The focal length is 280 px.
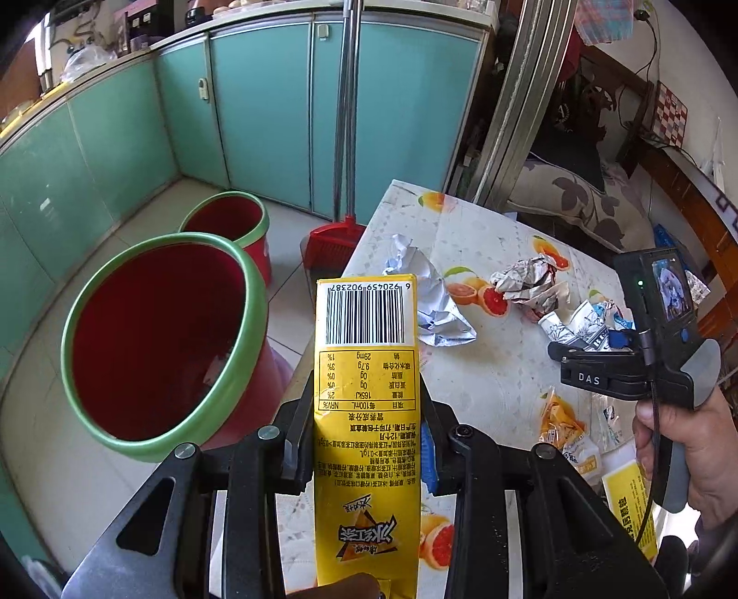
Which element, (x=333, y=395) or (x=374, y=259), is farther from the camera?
(x=374, y=259)

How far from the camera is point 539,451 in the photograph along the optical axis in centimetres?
6.3

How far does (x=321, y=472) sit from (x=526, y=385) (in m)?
0.237

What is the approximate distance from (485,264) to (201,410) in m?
0.334

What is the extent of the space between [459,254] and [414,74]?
49.8cm

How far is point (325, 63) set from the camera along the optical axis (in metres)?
0.537

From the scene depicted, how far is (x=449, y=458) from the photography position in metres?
0.072

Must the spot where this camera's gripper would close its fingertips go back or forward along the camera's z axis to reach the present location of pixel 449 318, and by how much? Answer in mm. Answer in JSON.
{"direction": "forward", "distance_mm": 91}

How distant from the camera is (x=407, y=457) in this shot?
0.082 m

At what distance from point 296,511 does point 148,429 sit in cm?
23.6

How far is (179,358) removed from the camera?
1.217 feet

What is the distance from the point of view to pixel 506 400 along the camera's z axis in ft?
0.756

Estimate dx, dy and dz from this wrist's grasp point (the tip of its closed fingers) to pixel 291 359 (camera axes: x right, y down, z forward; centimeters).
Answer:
(-18.8, 11.3, 58.7)

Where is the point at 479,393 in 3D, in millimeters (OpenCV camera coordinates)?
(105, 82, 234)

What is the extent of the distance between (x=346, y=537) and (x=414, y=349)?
72mm

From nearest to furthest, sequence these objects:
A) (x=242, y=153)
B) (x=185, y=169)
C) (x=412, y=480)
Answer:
(x=412, y=480) → (x=242, y=153) → (x=185, y=169)

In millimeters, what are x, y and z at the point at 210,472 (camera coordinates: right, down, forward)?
(-44, 49, 63)

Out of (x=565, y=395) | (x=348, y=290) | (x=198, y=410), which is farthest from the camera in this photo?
(x=565, y=395)

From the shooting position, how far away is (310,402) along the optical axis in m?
0.093

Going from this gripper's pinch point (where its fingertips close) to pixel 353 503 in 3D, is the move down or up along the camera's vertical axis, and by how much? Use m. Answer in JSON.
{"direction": "down", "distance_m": 0.032}

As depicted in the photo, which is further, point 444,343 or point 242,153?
point 242,153

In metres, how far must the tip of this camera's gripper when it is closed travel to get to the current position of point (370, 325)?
0.042

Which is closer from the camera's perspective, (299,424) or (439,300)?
(299,424)

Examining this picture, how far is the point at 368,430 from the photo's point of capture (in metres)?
0.086

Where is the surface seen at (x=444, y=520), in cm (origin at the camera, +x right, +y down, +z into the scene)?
(6.4, 17.1, 16.8)

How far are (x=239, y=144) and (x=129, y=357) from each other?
90.3 cm

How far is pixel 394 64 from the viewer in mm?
488
